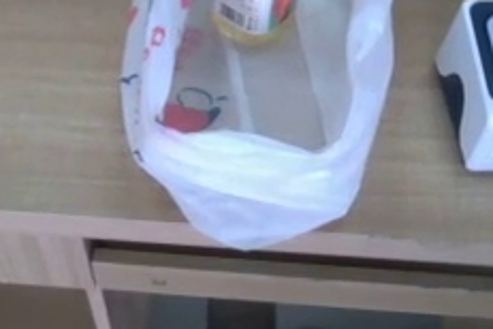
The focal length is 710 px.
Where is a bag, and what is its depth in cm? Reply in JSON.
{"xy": [287, 101], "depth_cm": 54.2}
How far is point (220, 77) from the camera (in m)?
0.556
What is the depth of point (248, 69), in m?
0.560
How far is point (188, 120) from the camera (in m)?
0.529
